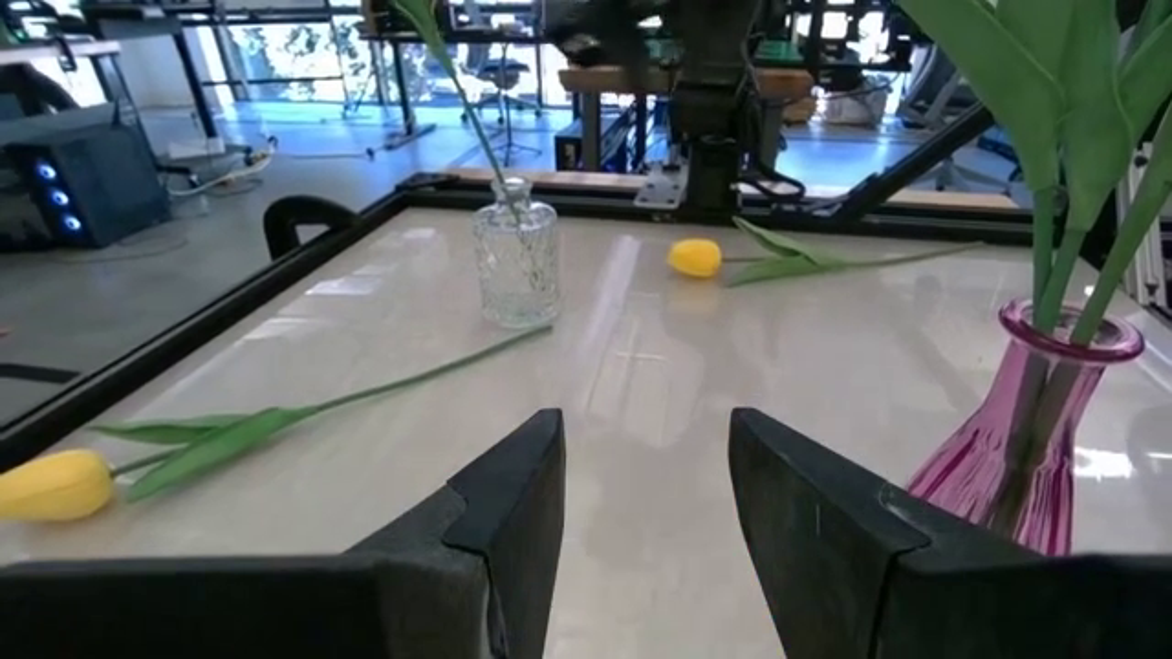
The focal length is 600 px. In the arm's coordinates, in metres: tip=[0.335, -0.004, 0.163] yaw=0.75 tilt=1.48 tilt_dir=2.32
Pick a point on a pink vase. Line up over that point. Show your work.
Pink vase: at (1044, 432)
Where the gripper would land: below the picture
Offset right in the picture ≈ 0.129 m
Offset up in the picture ≈ 0.061 m
Picture right, in the arm's axes = (cos(yaw), sin(yaw)) = (cos(0.75), sin(0.75)) = (0.732, 0.682)
Picture up, in the arm's axes = (-sin(yaw), cos(yaw)) = (-0.682, 0.732)
Move = offset right · picture right + offset up · picture up = 0.129 · (0.732, 0.682) + 0.061 · (-0.682, 0.732) = (0.053, 0.133) m
Goal = tip + move = (0.335, -0.004) + (0.053, 0.133) = (0.388, 0.129) m
Length of the move = √(0.053² + 0.133²) = 0.143 m
Lined up before the move (within 0.02 m)? 0.143 ≥ 0.02, so no
